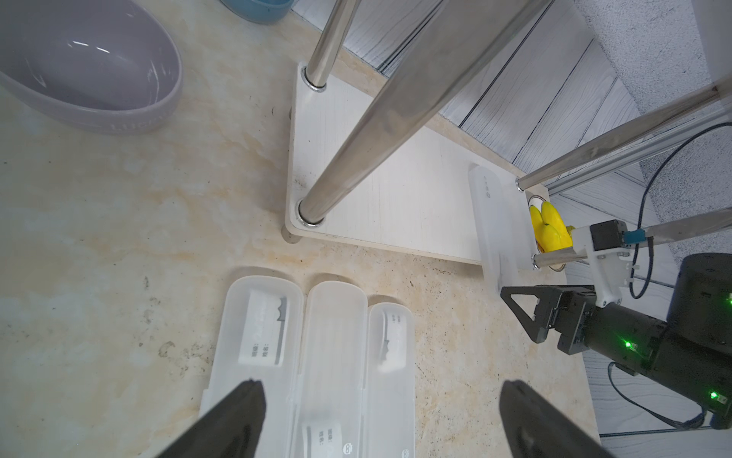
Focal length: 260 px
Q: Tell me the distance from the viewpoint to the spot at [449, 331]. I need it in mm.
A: 414
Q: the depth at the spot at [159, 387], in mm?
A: 209
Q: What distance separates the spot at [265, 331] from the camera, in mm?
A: 254
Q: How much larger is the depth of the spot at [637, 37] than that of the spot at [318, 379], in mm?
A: 175
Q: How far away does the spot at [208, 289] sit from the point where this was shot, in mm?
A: 245
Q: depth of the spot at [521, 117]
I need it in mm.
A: 622
